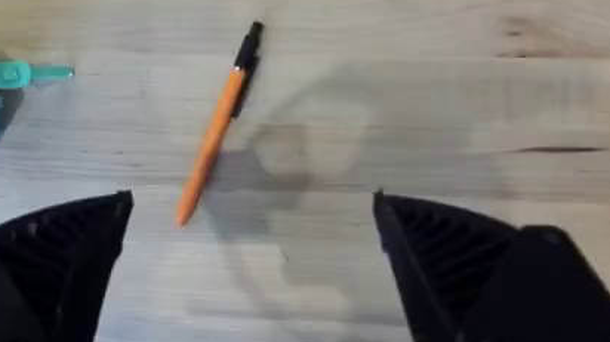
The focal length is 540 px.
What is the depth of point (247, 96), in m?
0.365
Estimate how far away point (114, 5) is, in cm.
37.1
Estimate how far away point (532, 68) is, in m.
0.345
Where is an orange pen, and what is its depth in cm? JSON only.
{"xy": [230, 104], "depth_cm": 35.8}
